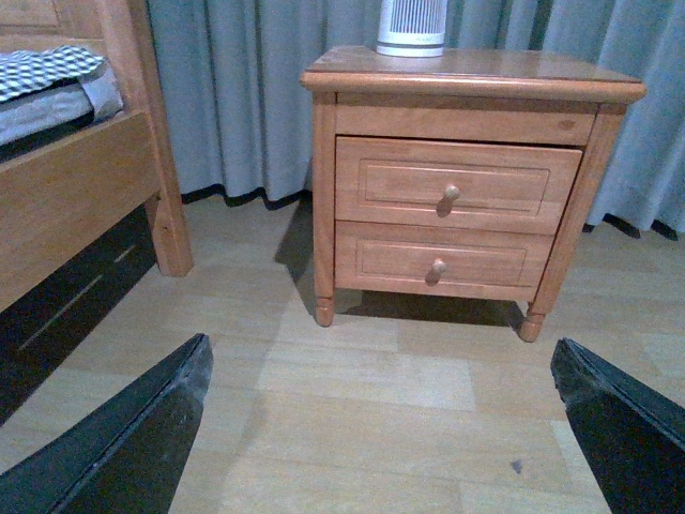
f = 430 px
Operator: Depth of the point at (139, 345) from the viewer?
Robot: 84.4 centimeters
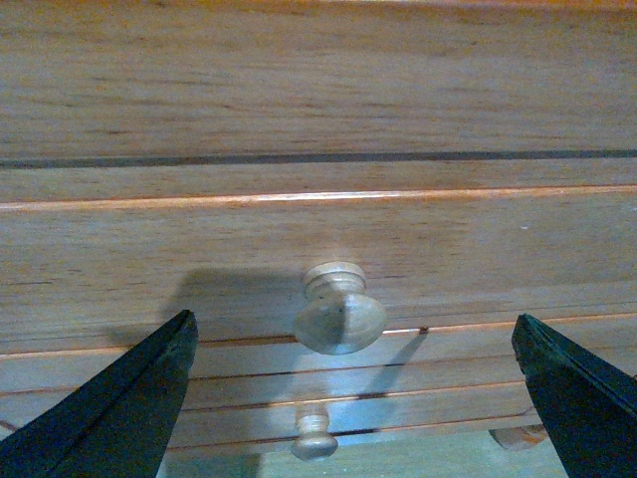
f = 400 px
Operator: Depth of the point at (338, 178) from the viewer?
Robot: 8.0 centimeters
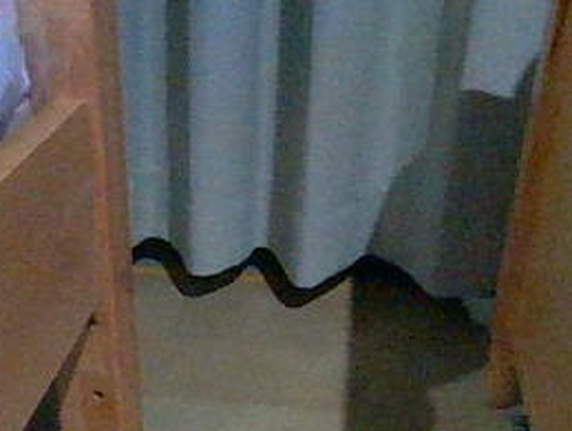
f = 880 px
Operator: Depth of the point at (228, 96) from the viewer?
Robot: 103.9 centimeters
